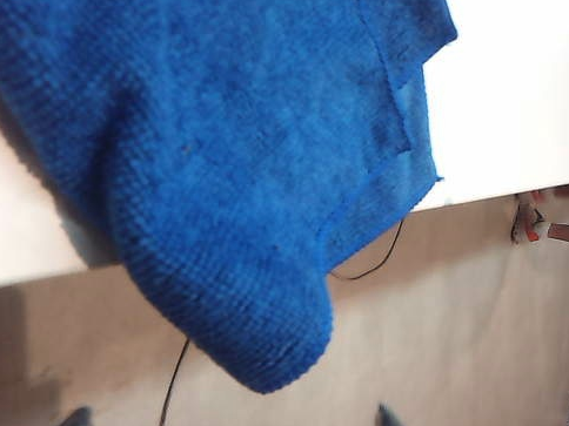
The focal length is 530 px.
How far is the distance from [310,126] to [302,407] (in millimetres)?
1338

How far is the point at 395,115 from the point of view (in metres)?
0.19

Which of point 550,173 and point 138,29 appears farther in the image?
point 550,173

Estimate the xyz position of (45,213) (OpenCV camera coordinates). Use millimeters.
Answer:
(-51, 0, 114)

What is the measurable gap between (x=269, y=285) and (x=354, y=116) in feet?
0.27

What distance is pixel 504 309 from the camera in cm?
255.2

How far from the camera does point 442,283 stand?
2.00 metres

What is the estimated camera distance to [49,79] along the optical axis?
0.10 metres

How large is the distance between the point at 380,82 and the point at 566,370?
4040 millimetres

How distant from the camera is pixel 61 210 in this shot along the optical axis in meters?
0.12

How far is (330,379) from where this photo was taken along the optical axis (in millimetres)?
1482

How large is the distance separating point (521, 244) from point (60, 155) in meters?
2.83

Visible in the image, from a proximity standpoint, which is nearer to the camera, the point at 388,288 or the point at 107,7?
the point at 107,7

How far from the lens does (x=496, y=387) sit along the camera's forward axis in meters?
2.57

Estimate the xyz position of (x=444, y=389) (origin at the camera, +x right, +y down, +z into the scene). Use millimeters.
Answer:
(629, 691, 2097)

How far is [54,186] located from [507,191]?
309 millimetres

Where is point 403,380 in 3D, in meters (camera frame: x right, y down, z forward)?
(0.408, 0.575, 1.827)

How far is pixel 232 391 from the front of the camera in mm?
1180

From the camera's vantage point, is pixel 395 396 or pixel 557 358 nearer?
pixel 395 396

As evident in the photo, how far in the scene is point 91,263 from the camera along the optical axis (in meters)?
0.12

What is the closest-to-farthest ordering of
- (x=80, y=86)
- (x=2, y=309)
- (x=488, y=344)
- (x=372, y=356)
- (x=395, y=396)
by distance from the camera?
(x=80, y=86) → (x=2, y=309) → (x=372, y=356) → (x=395, y=396) → (x=488, y=344)

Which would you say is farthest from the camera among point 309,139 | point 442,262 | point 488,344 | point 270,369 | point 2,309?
point 488,344

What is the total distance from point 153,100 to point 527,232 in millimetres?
2818
